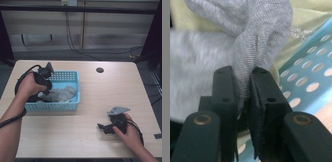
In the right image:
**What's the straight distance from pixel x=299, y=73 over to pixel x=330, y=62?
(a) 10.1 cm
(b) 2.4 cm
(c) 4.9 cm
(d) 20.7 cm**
b

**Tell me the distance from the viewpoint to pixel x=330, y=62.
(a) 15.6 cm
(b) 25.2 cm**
a

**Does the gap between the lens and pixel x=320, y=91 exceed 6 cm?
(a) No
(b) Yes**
b

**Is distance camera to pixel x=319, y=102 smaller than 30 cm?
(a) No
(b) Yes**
b

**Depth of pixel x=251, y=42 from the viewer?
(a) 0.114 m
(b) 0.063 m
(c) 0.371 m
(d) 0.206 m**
a

